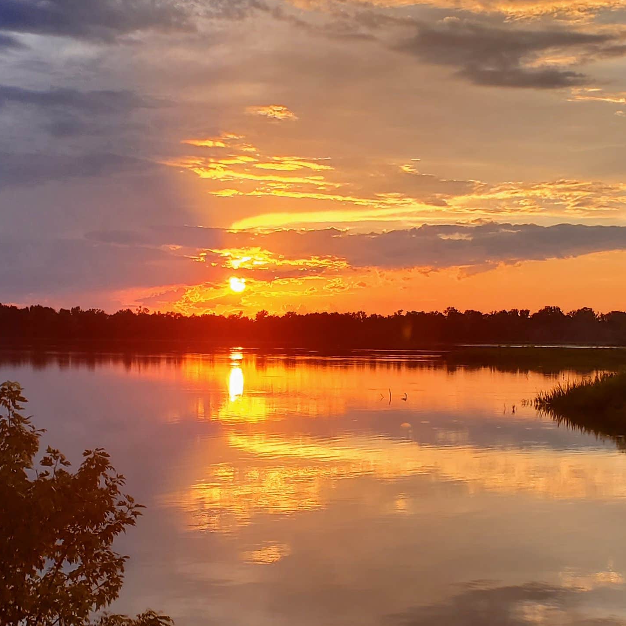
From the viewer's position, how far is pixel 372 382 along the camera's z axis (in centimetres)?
7132

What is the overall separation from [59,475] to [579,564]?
39.7 ft

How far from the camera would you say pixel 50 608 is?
33.3ft

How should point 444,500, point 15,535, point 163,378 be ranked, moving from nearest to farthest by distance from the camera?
point 15,535 < point 444,500 < point 163,378

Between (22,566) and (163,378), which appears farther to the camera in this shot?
(163,378)

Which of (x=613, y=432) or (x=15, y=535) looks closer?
(x=15, y=535)

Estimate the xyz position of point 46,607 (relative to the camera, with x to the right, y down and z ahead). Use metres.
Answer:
(-3.07, 3.40, 10.03)

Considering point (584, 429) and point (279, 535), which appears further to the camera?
point (584, 429)

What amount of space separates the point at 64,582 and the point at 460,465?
22192 mm

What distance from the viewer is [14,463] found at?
10.2 m

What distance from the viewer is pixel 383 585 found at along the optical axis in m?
16.5

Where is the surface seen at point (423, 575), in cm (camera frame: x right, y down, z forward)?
(219, 519, 1713)

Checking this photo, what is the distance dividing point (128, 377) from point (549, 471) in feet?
164

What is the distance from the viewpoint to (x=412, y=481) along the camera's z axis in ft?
91.9

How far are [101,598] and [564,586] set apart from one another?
978 cm

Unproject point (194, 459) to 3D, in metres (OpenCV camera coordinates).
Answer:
(-4.39, 5.43, 32.38)

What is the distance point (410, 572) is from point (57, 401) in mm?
38808

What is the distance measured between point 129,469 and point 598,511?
15.4 meters

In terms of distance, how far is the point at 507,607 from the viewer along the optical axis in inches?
602

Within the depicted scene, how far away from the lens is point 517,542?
20131 millimetres

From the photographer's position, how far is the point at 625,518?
75.3 feet

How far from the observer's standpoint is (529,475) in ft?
96.8

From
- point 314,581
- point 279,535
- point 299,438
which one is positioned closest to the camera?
point 314,581
